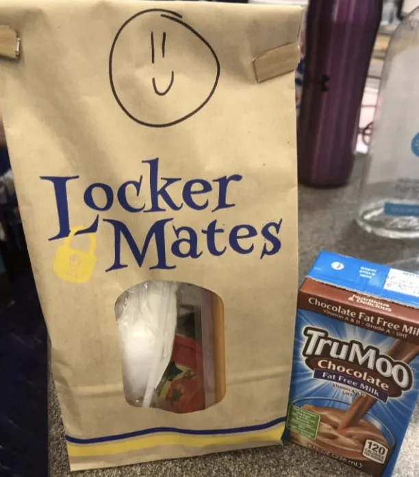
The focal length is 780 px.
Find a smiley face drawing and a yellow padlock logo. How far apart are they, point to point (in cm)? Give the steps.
Smiley face drawing: at (161, 68), depth ≈ 40.5 cm
Yellow padlock logo: at (75, 260), depth ≈ 43.4 cm
Offset across the image ≈ 11.2 cm
Depth offset = 43.4 - 40.5 = 2.9 cm
Total distance = sqrt(offset across the image^2 + depth offset^2) = sqrt(11.2^2 + 2.9^2) = 11.6 cm
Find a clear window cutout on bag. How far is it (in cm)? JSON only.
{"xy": [171, 346], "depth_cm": 47.9}
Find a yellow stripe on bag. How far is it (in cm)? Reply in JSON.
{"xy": [172, 441], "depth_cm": 49.6}
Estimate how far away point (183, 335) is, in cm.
48.9
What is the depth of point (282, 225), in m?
0.443
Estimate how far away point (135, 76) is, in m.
0.404
